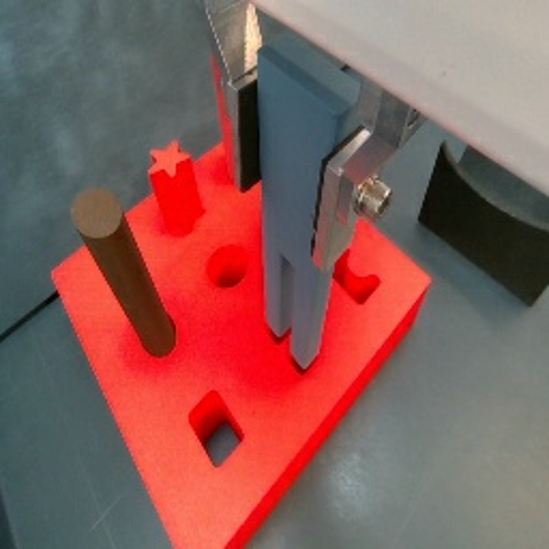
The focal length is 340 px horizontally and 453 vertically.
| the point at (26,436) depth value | 278 millimeters |
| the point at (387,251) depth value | 281 millimeters |
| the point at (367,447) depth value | 258 millimeters |
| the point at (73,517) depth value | 247 millimeters |
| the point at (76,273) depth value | 291 millimeters |
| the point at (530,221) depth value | 276 millimeters |
